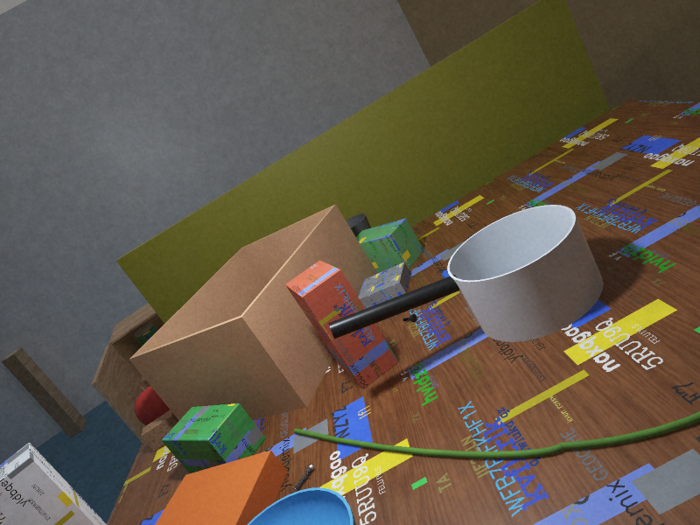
The distance from the camera to pixel (255, 395) comes out to 85 cm.
In this image, the depth of the box at (158, 430) is roughly 97 cm.
The depth of pixel (198, 398) is 90 cm.
For pixel (198, 487) versus pixel (150, 450), closer to the camera is pixel (198, 487).
The scene depth at pixel (233, 485) is 67 cm.
